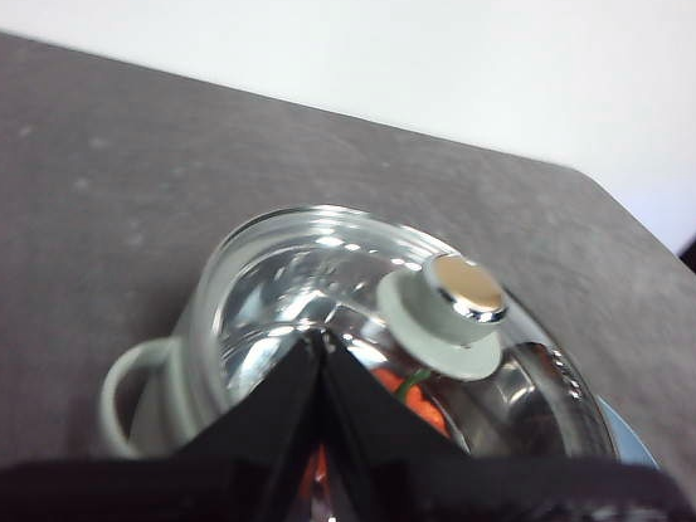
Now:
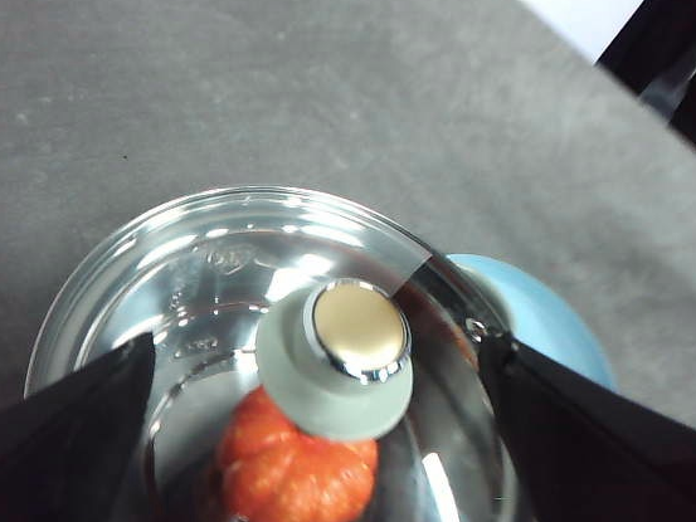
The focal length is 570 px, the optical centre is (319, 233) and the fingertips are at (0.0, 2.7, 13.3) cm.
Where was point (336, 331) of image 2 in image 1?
[449, 281]
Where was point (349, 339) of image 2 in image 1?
[459, 288]
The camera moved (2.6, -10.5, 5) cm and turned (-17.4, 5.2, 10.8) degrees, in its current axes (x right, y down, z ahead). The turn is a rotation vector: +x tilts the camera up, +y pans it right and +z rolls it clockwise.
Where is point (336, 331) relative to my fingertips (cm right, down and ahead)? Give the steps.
In image 1: (449, 281)
Lens distortion: small
With the camera's turn undone = (449, 281) rotated by (17.4, -5.2, -10.8) degrees = (388, 86)
Disparity in y = 86 - 331 = -245 px
Pixels from centre = 86 - 233 = -147 px
Depth = (focal length * move down - pixels from centre * move ahead) / disparity = (570 * (-10.5) - (-147) * 5) / (-245) = (-5985 - (-735)) / (-245) = -5250 / (-245) = 21.4 cm
Right of the camera = (x - centre x) * depth / focal length = (336 - 319) * 21.4 / 570 = 0.6 cm
Down from the camera = (y - centre y) * depth / focal length = (331 - 233) * 21.4 / 570 = 3.7 cm
From the fingertips = (right, down, depth) - fingertips = (0.6, 3.7, 21.4) - (0.0, 2.7, 13.3) = (0.6, 1.0, 8.1) cm
If I closed now, would that point be between the fingertips? no
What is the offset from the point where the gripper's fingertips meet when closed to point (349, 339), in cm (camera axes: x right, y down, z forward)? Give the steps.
In image 1: (459, 288)
Lens distortion: small
With the camera's turn undone = (459, 288) rotated by (17.4, -5.2, -10.8) degrees = (399, 92)
Disparity in y = 92 - 339 = -247 px
Pixels from centre = 92 - 233 = -141 px
Depth = (focal length * move down - pixels from centre * move ahead) / disparity = (570 * (-10.5) - (-141) * 5) / (-247) = (-5985 - (-705)) / (-247) = -5280 / (-247) = 21.4 cm
Right of the camera = (x - centre x) * depth / focal length = (349 - 319) * 21.4 / 570 = 1.1 cm
Down from the camera = (y - centre y) * depth / focal length = (339 - 233) * 21.4 / 570 = 4.0 cm
From the fingertips = (right, down, depth) - fingertips = (1.1, 4.0, 21.4) - (0.0, 2.7, 13.3) = (1.1, 1.3, 8.1) cm
If I closed now, would that point be between the fingertips? no
